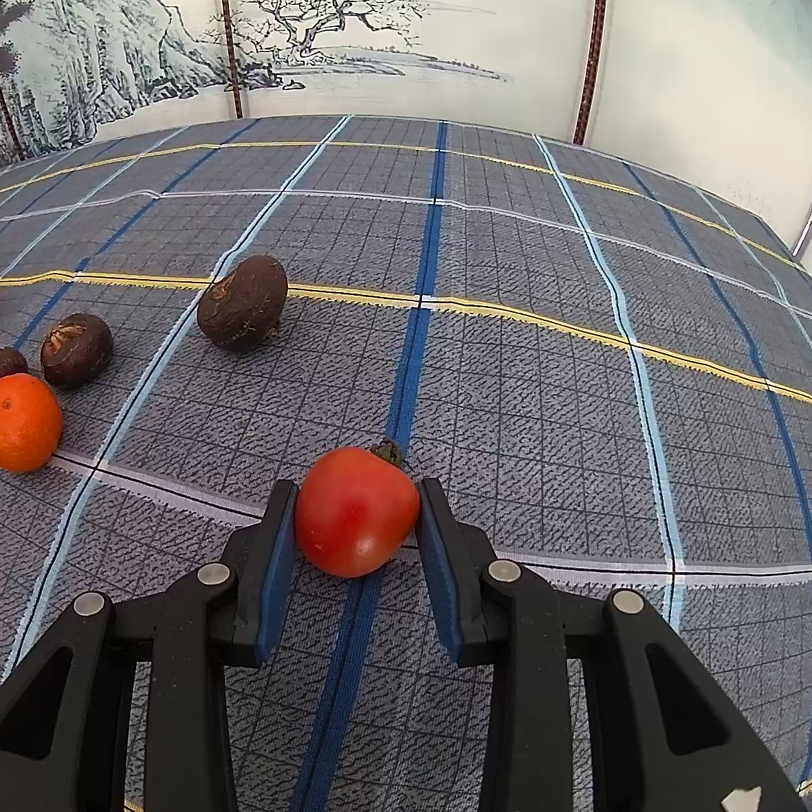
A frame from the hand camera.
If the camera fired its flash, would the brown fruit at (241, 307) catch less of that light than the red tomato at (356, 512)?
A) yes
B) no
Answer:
A)
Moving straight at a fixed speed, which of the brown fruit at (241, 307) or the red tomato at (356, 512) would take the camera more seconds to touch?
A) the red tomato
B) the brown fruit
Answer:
B)
